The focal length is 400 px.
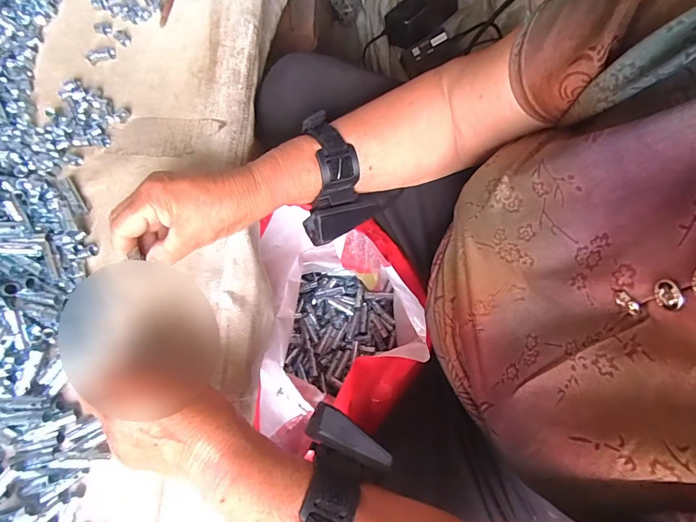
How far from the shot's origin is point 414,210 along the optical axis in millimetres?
444

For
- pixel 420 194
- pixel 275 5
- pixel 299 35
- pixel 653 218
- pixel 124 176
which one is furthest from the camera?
pixel 299 35

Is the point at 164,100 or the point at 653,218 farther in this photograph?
the point at 164,100

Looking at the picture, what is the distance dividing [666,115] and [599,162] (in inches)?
1.64

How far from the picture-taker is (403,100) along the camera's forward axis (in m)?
0.348

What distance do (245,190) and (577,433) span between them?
10.75 inches

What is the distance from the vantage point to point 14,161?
38.0cm

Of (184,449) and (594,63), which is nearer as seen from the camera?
(594,63)

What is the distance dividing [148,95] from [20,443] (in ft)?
1.100

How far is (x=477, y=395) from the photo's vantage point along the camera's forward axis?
0.320 metres

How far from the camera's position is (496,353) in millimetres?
292

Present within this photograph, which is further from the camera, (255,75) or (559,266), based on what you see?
(255,75)

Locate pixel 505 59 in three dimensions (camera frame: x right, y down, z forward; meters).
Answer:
(0.114, -0.146, 0.288)

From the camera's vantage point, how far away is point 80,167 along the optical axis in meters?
0.388

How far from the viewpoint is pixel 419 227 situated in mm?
451

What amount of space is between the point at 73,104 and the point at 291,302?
0.974 feet

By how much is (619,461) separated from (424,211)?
0.986 feet

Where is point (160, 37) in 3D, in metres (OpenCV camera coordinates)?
(-0.198, -0.236, 0.420)

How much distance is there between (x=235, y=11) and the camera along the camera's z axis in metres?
0.407

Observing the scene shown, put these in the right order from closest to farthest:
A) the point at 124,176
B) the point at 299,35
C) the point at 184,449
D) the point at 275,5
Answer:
the point at 184,449 → the point at 124,176 → the point at 275,5 → the point at 299,35

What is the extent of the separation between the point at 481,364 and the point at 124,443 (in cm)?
26.3

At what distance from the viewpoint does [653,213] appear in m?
0.197

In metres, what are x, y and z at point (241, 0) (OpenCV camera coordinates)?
(-0.109, -0.268, 0.409)
